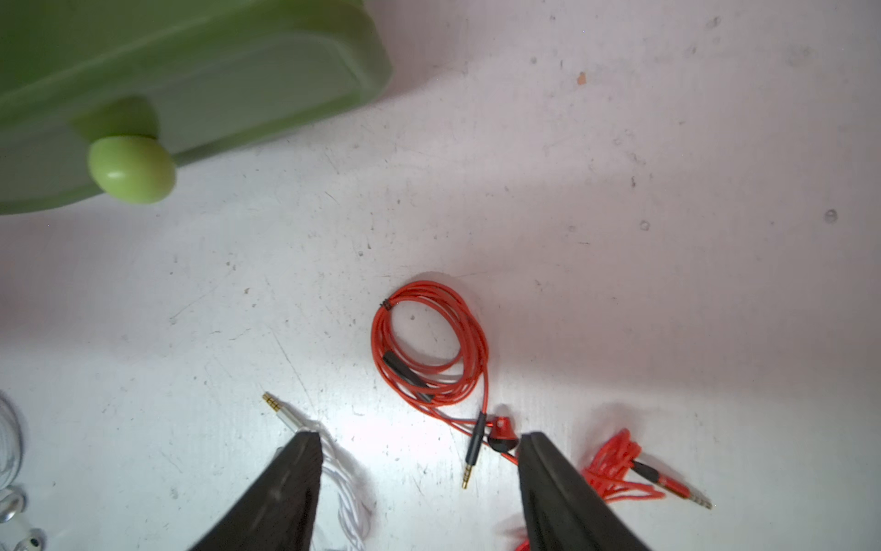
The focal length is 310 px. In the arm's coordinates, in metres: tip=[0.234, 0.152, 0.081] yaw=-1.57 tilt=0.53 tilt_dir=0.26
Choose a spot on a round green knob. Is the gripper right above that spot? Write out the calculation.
Round green knob: pixel (130, 163)
Where the gripper would land: (447, 384)
Gap right in the picture ~ -0.105 m
Gap up in the picture ~ 0.086 m
Picture right, in the arm's axes = (cos(yaw), sin(yaw)) = (cos(-1.57), sin(-1.57)) = (0.001, -1.000)
Picture up, in the arm's axes = (-sin(yaw), cos(yaw)) = (1.000, 0.001)
Move = gap right * picture right + gap up * picture up = -0.105 * (0.001, -1.000) + 0.086 * (1.000, 0.001) = (0.086, 0.105) m
Target = tip + move = (0.234, 0.152) + (0.086, 0.105) = (0.320, 0.257) m
Distance to move = sqrt(0.086**2 + 0.105**2) = 0.136 m
Lined up (within 0.02 m)? 0.136 >= 0.02, so no
